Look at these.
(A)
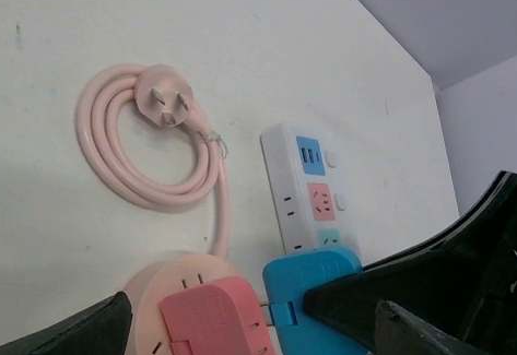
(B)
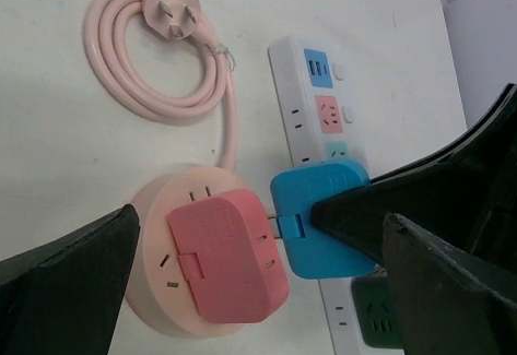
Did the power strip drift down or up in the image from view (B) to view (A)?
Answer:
down
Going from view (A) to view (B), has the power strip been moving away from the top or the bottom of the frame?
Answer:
the bottom
